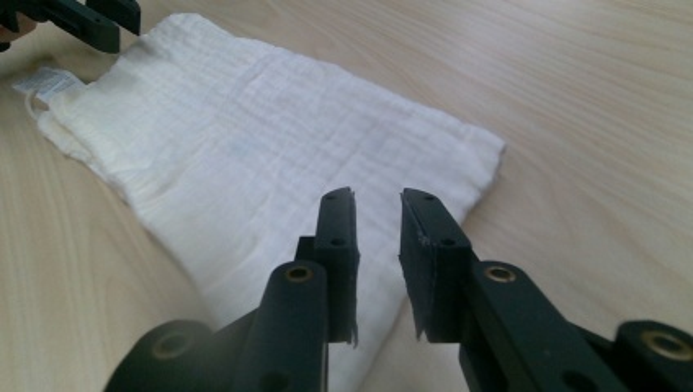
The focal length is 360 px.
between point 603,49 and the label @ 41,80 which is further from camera The label @ 41,80.
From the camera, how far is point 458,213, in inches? Roughly 6.3 inches.
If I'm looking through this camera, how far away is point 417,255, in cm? Roughly 8.4 centimetres.
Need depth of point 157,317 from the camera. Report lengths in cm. Roughly 15.6 centimetres.
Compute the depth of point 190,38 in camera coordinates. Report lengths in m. Roughly 0.282 metres.
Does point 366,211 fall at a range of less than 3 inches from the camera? No.
